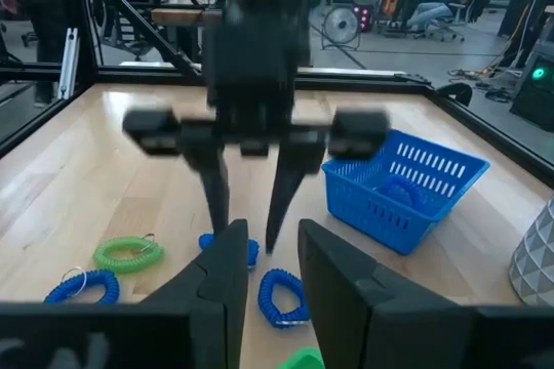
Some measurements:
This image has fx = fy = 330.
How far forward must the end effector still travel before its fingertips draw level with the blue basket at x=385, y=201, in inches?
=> About 7 in.
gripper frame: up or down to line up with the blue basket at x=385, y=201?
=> Down.
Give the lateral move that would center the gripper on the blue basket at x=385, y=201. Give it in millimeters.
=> Right: 125 mm.
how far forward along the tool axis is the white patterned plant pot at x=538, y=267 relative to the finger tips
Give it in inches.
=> About 5 in.
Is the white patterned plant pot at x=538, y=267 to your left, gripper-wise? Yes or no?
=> No.
